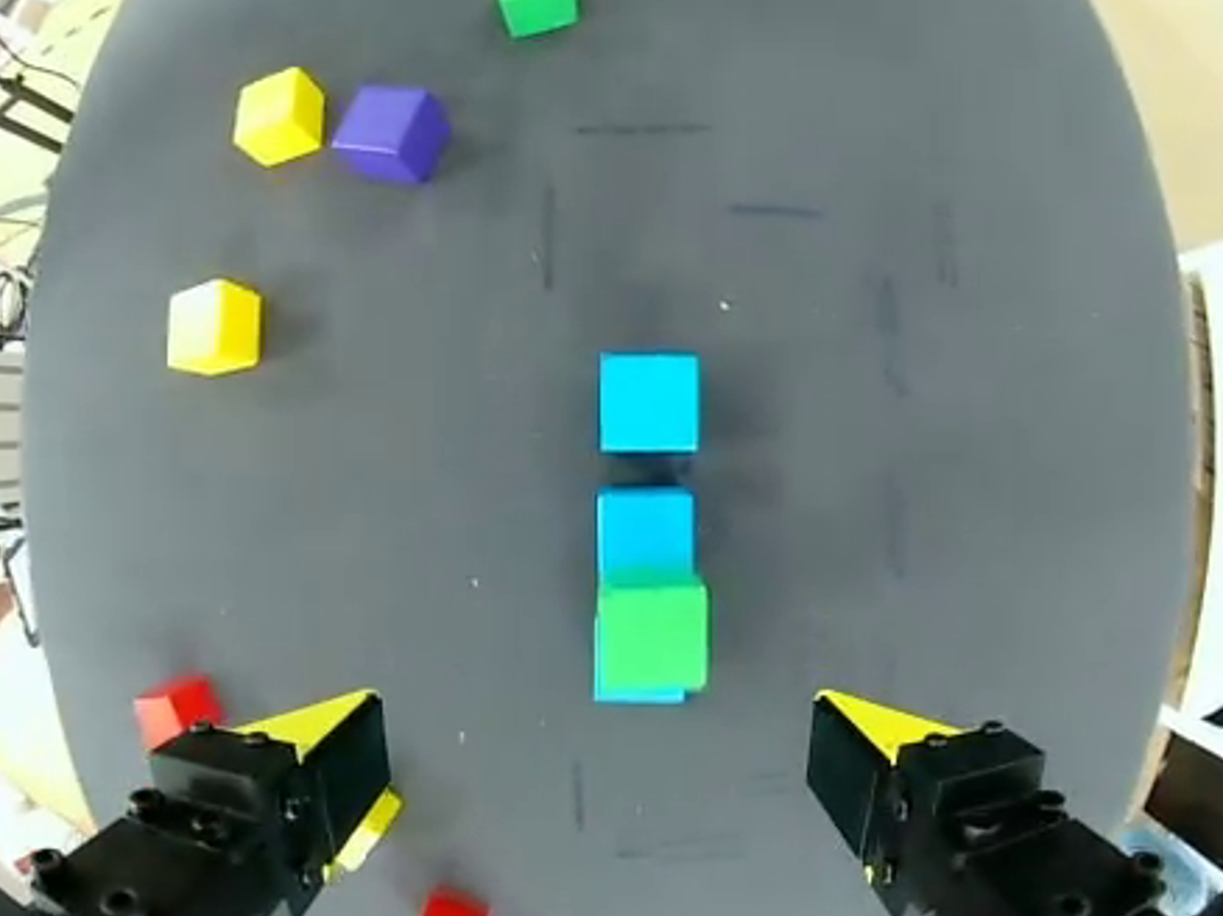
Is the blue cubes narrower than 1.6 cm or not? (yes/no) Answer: No
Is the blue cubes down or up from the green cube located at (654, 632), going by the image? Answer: up
